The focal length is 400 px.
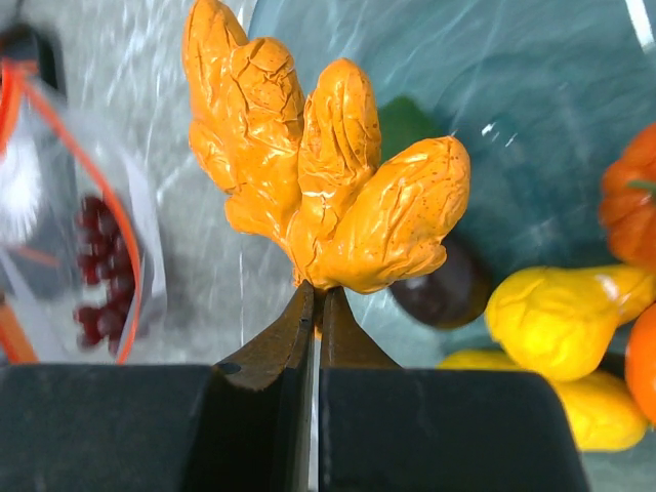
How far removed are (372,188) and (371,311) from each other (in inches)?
8.42

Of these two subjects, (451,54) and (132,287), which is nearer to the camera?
(451,54)

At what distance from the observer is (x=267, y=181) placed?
13.8cm

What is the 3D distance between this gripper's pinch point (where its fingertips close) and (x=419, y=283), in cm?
10.8

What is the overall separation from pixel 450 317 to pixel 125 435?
0.227 meters

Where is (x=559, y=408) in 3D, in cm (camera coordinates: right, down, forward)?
(1.8, 1.3, 3.3)

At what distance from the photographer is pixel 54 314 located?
55.2 centimetres

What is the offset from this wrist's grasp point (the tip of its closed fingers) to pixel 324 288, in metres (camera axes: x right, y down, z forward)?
(0.001, -0.004, -0.015)

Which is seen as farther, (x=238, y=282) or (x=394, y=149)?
(x=238, y=282)

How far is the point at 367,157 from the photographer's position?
0.123 meters

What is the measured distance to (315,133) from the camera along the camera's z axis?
122 mm

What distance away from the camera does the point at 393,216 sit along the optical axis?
0.383 ft

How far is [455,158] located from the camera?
115 mm

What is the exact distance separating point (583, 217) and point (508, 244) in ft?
0.151

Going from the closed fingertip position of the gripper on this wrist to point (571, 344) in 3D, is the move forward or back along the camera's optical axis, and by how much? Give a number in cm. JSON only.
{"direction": "forward", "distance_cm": 4.6}

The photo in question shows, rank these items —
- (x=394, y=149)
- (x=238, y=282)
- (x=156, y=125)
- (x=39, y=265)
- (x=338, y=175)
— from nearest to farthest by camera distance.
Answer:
(x=338, y=175) < (x=394, y=149) < (x=238, y=282) < (x=156, y=125) < (x=39, y=265)

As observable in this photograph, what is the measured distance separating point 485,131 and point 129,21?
38.0 centimetres

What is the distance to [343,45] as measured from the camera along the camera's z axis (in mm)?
305

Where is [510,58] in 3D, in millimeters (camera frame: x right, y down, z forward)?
(111, -117, 253)

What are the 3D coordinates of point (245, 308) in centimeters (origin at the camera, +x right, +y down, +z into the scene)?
(-8.6, 6.1, 38.4)

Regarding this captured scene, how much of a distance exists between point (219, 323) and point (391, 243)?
1.061ft

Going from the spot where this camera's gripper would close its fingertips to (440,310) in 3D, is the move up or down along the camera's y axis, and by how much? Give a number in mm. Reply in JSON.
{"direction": "down", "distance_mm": 21}

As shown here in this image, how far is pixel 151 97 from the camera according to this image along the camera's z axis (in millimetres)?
411

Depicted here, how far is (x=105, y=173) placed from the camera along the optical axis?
1.513 ft

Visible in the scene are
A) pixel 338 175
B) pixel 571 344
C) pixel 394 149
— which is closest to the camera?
pixel 338 175

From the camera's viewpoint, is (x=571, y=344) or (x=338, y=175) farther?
(x=571, y=344)

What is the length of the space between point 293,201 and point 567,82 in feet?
0.666
